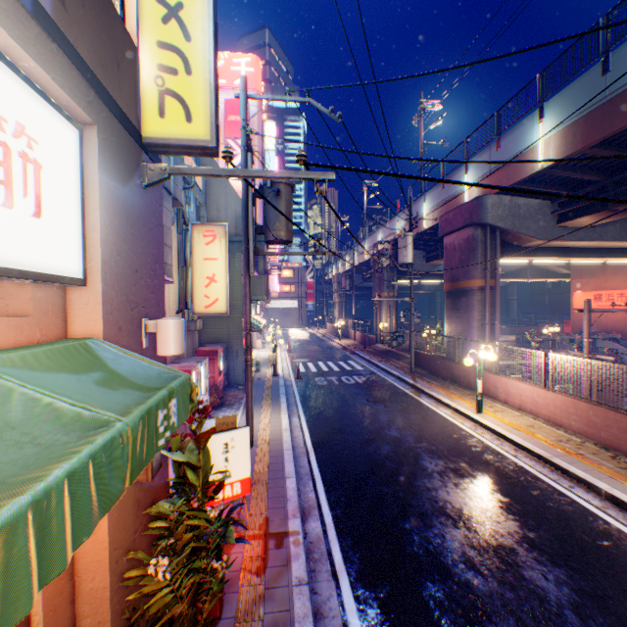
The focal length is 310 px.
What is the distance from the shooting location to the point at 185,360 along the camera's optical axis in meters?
10.5

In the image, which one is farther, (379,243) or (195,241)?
(379,243)

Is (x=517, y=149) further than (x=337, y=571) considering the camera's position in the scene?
Yes

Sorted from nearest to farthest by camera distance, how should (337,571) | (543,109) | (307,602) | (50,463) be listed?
(50,463) → (307,602) → (337,571) → (543,109)

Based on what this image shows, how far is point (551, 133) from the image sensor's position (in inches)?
487

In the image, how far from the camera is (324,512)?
240 inches

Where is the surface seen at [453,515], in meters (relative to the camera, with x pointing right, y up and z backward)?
(2.66, -3.85, -5.97)

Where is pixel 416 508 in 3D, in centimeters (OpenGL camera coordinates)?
(204, -386, -619)

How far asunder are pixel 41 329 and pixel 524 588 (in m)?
6.62

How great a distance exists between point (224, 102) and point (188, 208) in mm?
30561

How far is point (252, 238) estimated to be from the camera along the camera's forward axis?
27.5ft

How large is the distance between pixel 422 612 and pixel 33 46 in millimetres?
6789

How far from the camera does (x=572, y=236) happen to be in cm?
1619

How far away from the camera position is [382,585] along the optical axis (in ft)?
14.8

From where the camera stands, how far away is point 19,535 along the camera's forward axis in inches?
36.7

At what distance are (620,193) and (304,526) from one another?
1736 cm

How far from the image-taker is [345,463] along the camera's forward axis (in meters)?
8.00

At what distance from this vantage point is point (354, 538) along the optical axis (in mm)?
5426

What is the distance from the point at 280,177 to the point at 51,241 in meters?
2.43

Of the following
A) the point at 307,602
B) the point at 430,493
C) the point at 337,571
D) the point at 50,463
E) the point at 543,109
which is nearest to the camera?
the point at 50,463

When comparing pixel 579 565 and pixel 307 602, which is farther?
pixel 579 565

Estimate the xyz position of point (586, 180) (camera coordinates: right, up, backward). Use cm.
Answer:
(1257, 612, -1445)

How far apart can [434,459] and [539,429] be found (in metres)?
3.94
